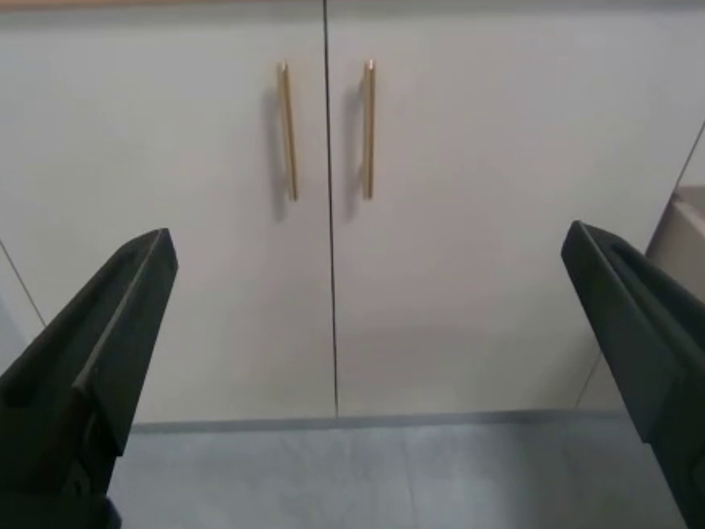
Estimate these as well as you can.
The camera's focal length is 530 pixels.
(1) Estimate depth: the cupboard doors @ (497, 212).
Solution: 0.631 metres.
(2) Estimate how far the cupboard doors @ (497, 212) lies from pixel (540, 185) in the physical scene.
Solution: 0.057 metres.
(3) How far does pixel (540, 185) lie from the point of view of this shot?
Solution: 0.609 metres.
